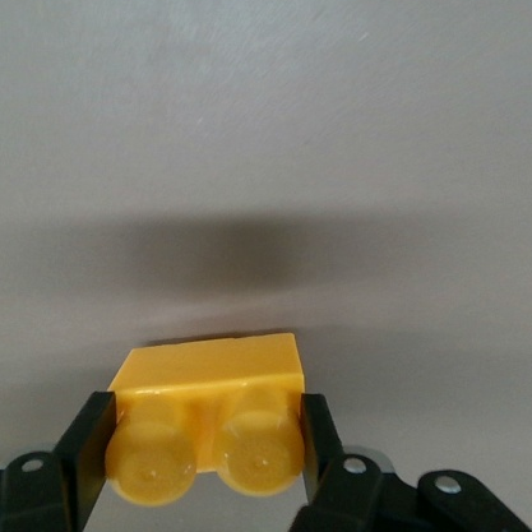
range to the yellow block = 6.0 inches
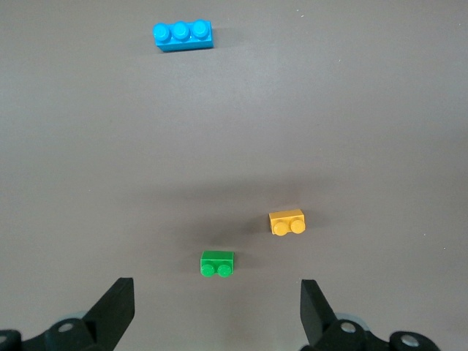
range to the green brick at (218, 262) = 21.4 inches
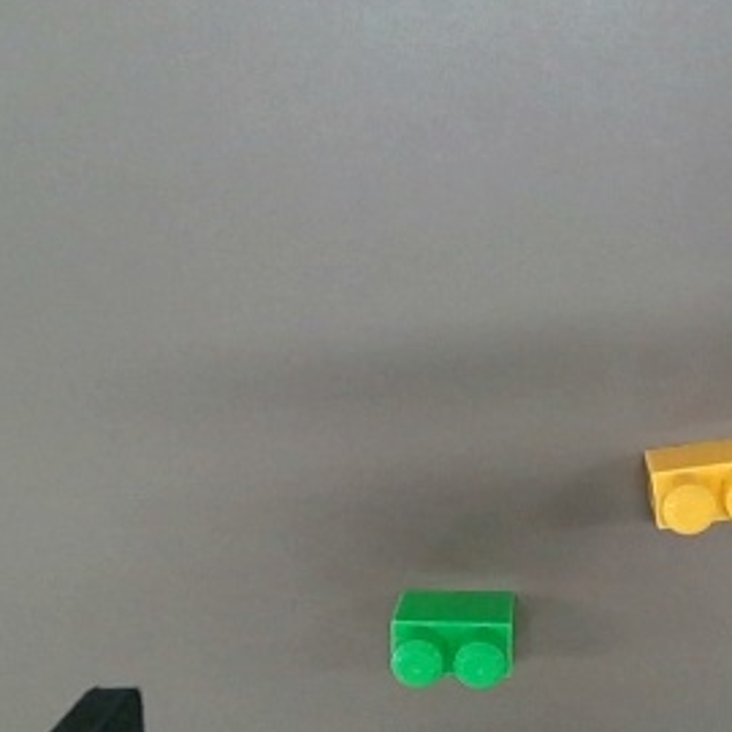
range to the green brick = 21.4 inches
